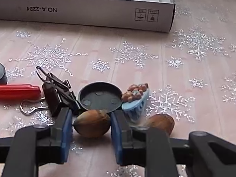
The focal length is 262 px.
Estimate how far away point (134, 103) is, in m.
0.176
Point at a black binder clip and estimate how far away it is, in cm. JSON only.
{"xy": [59, 92], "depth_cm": 18.0}
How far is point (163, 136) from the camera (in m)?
0.087
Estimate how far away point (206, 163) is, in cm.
6.5
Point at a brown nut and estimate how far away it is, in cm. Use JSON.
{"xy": [92, 123], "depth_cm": 14.7}
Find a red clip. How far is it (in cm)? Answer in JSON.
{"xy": [12, 91], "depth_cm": 18.8}
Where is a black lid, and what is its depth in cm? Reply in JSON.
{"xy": [100, 97], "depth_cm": 19.4}
